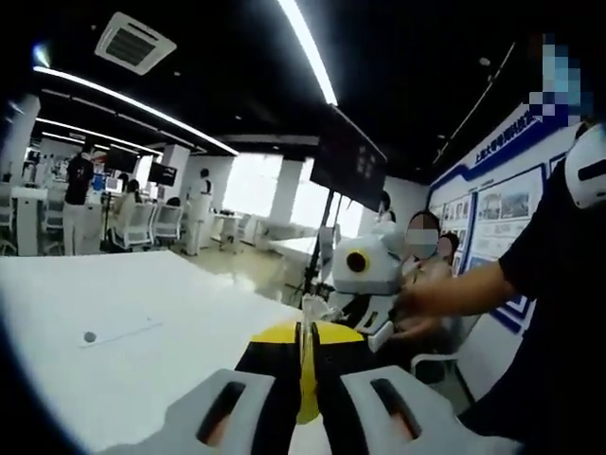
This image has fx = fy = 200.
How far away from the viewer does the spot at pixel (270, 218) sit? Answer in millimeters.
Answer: 5182 millimeters.
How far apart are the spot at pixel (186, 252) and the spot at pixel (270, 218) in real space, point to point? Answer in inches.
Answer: 96 inches.
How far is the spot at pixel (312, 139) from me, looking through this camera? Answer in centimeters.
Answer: 405 centimeters.
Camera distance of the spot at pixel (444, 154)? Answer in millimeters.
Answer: 2733 millimeters.
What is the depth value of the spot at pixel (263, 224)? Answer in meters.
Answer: 5.13 meters.
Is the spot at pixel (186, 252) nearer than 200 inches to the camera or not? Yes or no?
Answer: Yes.
